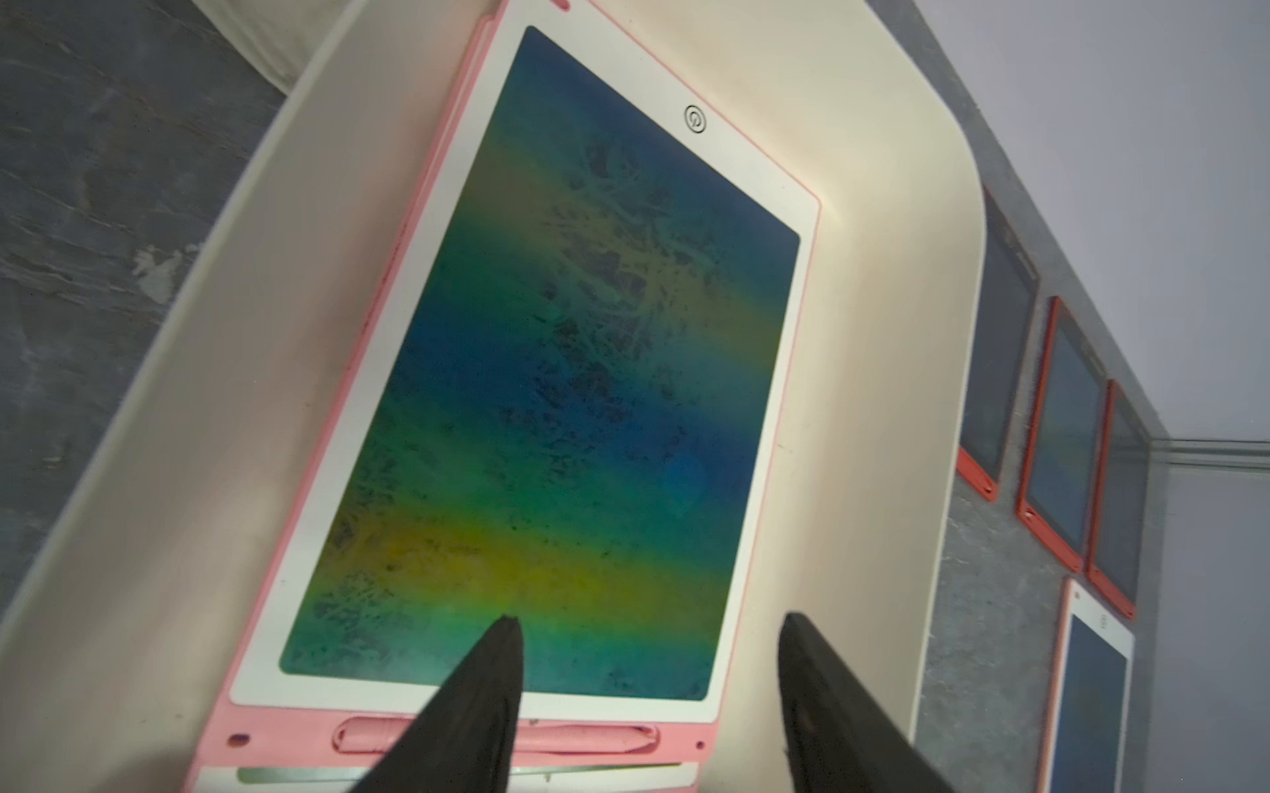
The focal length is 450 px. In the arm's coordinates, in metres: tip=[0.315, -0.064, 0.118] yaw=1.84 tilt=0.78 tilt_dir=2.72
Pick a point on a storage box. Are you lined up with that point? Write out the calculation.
Storage box: pixel (894, 275)
Going straight down, the gripper lands at: (518, 555)
Error right in the image ≈ 0.185 m
Error up in the image ≈ 0.120 m
Image right, in the arm's axes = (cos(yaw), sin(yaw)) = (cos(1.84), sin(1.84)) = (-0.266, 0.964)
Image up, in the arm's axes = (-sin(yaw), cos(yaw)) = (-0.964, -0.266)
Move = error right × image right + error up × image up = 0.185 × (-0.266, 0.964) + 0.120 × (-0.964, -0.266) = (-0.165, 0.146) m
Goal = tip + move = (0.315, -0.064) + (-0.165, 0.146) = (0.150, 0.082) m
Distance to move = √((-0.165)² + 0.146²) = 0.220 m
Lined up (within 0.02 m)? 0.220 ≥ 0.02, so no
